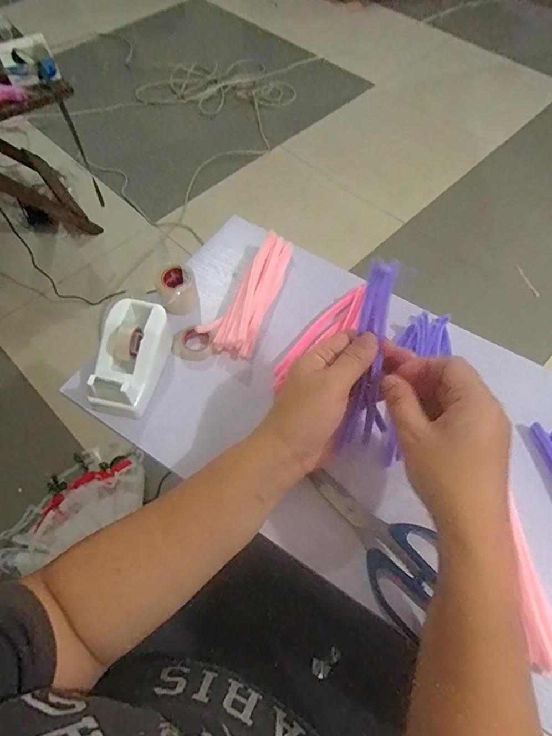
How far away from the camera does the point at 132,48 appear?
1753mm

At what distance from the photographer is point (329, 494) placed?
1.203 feet

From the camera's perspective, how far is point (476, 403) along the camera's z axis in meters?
0.262

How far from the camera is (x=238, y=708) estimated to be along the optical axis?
322 mm

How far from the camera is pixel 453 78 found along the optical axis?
6.830 feet

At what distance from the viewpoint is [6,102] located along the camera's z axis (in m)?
0.886

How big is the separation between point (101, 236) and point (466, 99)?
1.873m

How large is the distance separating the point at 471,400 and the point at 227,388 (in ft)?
0.727

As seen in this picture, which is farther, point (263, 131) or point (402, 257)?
point (263, 131)

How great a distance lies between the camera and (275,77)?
1.720m

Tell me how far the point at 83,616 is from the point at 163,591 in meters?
0.055

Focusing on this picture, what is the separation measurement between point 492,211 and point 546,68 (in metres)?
1.034

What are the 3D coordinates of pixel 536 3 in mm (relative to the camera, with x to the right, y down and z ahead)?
(1109, -1555, 1852)

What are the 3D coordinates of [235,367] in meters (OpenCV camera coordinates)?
(-0.040, -0.001, 0.423)

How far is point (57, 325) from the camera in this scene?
1210 mm

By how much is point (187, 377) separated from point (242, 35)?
5.934 feet

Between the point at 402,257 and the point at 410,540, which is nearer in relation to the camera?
the point at 410,540

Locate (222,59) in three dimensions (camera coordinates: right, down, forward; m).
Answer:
(-0.211, -1.217, 1.711)

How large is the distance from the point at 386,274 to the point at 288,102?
1.729 m

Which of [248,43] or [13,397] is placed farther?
[248,43]

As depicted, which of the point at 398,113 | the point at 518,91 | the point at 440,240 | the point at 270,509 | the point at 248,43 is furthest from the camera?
the point at 398,113

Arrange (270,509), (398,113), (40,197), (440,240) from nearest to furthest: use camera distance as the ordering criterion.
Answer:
(270,509) → (40,197) → (440,240) → (398,113)

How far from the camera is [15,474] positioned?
3.652 ft
